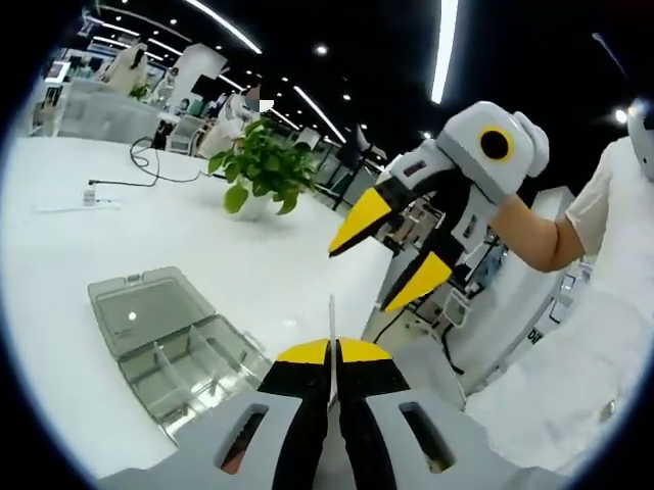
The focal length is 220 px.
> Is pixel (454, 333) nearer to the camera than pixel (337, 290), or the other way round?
Pixel (337, 290)
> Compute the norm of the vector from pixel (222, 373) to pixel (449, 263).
27.7 cm
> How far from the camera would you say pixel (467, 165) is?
14.3 cm
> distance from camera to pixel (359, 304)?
60.3 cm
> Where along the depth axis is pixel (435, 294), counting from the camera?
267.5 cm
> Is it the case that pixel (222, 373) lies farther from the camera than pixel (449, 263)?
Yes
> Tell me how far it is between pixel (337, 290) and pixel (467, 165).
51.9 cm
